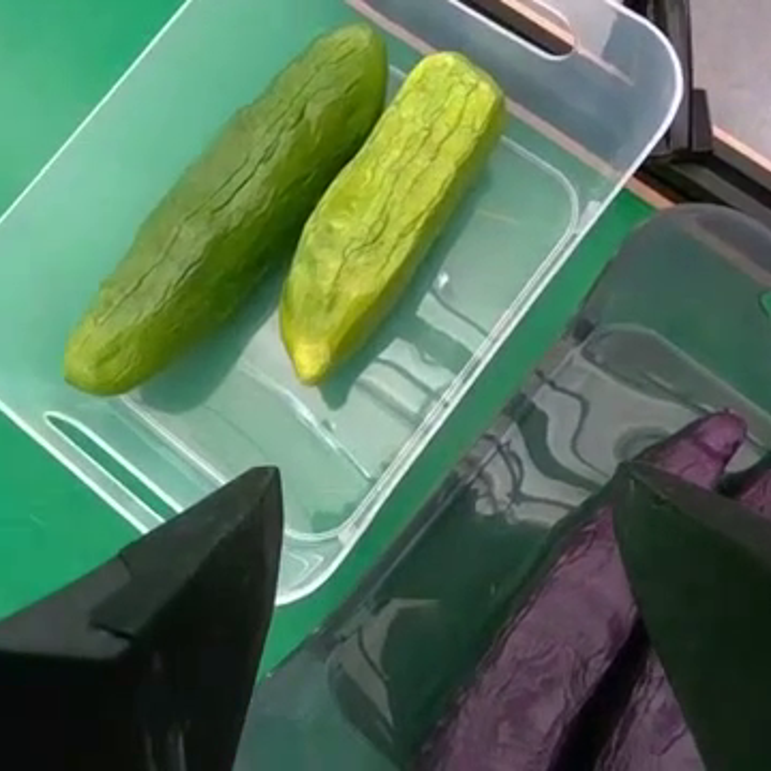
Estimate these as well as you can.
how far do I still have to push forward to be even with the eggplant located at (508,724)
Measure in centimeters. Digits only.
5.2
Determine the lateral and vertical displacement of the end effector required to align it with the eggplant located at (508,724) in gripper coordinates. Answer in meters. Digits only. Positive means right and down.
(0.028, 0.103)
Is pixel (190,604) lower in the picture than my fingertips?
yes
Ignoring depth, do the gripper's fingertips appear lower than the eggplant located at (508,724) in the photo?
no
